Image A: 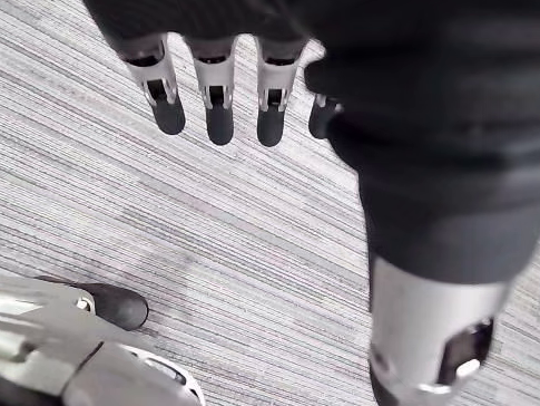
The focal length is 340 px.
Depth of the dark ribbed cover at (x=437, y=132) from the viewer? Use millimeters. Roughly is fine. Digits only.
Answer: 54
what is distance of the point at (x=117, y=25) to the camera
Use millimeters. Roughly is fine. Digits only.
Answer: 92
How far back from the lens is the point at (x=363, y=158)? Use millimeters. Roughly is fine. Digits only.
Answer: 65
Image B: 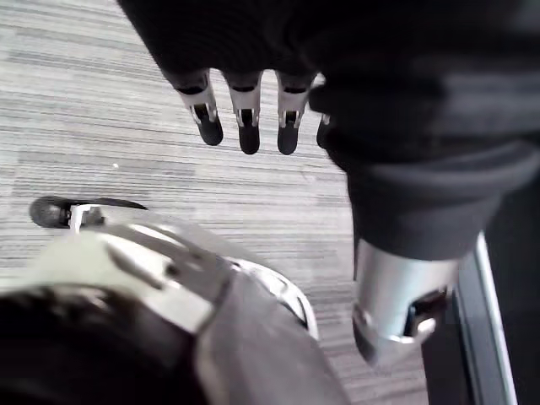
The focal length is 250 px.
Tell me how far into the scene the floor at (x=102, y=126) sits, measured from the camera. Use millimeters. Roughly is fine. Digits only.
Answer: 546
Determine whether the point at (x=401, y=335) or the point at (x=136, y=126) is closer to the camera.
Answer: point at (x=401, y=335)
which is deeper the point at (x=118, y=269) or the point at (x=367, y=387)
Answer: point at (x=367, y=387)
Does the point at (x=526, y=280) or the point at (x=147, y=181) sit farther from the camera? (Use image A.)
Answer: point at (x=526, y=280)
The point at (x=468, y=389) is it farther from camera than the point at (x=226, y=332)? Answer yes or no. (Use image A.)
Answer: Yes
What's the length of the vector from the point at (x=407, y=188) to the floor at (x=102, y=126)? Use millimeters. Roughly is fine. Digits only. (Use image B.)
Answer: 653
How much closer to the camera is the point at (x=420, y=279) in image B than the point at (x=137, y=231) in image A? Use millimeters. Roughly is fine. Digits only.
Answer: 442
